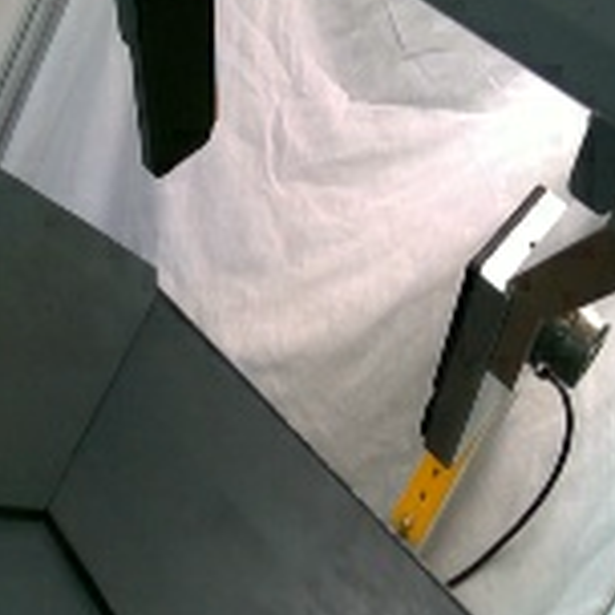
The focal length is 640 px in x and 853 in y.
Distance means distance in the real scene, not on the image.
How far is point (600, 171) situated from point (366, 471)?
511 mm

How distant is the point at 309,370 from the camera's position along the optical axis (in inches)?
25.54

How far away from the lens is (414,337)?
61.7 cm

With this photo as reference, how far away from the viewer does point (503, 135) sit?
65.8 cm

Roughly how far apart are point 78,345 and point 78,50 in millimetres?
487

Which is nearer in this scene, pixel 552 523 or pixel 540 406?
pixel 552 523

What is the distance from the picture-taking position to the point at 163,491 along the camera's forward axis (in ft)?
1.675

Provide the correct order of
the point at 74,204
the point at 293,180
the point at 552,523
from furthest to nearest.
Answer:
the point at 74,204 → the point at 293,180 → the point at 552,523

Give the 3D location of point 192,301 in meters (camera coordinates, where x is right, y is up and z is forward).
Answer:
(-0.135, 0.005, 0.735)

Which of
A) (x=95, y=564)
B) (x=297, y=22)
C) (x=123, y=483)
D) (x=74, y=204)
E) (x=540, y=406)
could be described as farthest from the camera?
(x=74, y=204)

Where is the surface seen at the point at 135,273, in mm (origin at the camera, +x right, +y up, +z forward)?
(-175, 26, 637)

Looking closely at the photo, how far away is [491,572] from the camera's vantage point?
22.40 inches

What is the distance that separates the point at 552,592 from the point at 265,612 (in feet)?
0.844

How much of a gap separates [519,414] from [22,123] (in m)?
0.745

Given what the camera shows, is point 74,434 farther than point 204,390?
No

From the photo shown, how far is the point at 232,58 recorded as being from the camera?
806 mm

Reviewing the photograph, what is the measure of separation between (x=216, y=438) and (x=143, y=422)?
67 mm

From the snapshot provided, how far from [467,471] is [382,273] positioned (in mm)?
168

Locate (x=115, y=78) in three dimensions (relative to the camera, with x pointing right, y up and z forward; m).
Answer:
(-0.268, 0.237, 0.886)

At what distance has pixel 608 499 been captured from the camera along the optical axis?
0.542m

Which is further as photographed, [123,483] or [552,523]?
[552,523]

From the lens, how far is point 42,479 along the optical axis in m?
0.489

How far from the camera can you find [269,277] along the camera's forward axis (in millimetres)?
707
